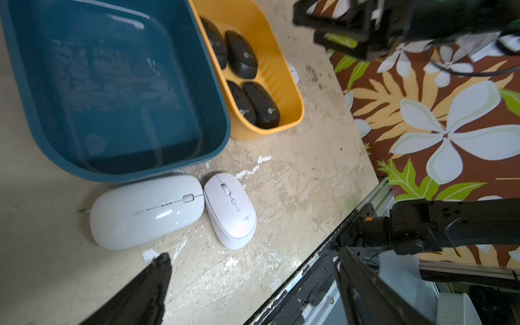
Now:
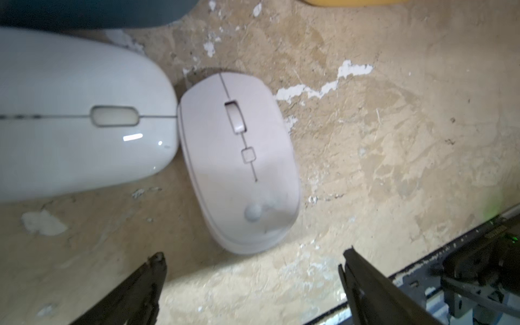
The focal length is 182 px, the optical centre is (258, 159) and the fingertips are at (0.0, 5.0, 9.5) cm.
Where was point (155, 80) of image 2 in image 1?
[195, 182]
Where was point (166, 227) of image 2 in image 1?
[200, 246]
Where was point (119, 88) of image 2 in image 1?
[187, 188]
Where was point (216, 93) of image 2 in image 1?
[216, 182]
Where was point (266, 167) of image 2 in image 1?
[240, 205]
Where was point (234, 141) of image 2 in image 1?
[227, 197]
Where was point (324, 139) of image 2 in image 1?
[259, 190]
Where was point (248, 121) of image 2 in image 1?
[230, 189]
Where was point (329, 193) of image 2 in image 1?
[268, 215]
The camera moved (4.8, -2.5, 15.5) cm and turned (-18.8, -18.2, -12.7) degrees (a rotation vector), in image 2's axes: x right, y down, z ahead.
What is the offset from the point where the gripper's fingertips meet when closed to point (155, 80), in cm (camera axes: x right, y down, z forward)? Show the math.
Match in image 1: (195, 182)
Lens distortion: small
With the camera's turn undone = (195, 182) rotated by (18.8, 18.2, 12.7) degrees = (258, 114)
Shift in x = 258 - 155 = 103 px
Pixels from centre = 258 - 258 = 0 px
Depth = (focal length · move right - pixels from centre · move ahead) / shift = (182 · 4.8 - 0 · 15.5) / 103 = (873.6 - 0) / 103 = 873.6 / 103 = 8.5 cm
Right of the camera ≈ -4.8 cm
Down from the camera ≈ -3.4 cm
From the fingertips = (right, down, depth) - fingertips = (-4.8, -3.4, 8.5) - (0.0, 5.0, 9.5) = (-4.8, -8.4, -1.0) cm
If I closed now, would that point be between the fingertips? no
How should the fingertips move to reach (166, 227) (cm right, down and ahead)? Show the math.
Match in image 1: (200, 246)
Lens distortion: small
With the camera's turn undone = (200, 246) rotated by (18.8, 18.2, 12.7) degrees = (253, 171)
Shift in x = 253 - 166 = 87 px
Pixels from centre = 253 - 258 = -5 px
Depth = (focal length · move right - pixels from centre · move ahead) / shift = (182 · 4.8 - (-5) · 15.5) / 87 = (873.6 - (-77.5)) / 87 = 951.1 / 87 = 10.9 cm
Right of the camera ≈ -5.5 cm
Down from the camera ≈ 3.8 cm
From the fingertips = (right, down, depth) - fingertips = (-5.5, 3.8, 10.9) - (0.0, 5.0, 9.5) = (-5.5, -1.2, 1.4) cm
If I closed now, would that point be between the fingertips? no
